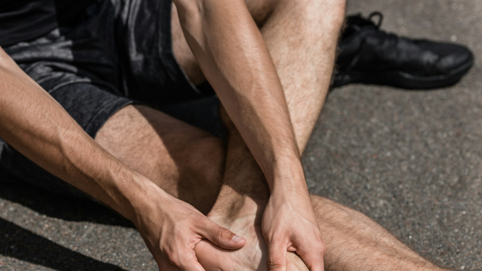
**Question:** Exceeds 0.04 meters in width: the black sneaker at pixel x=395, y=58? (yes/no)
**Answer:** Yes.

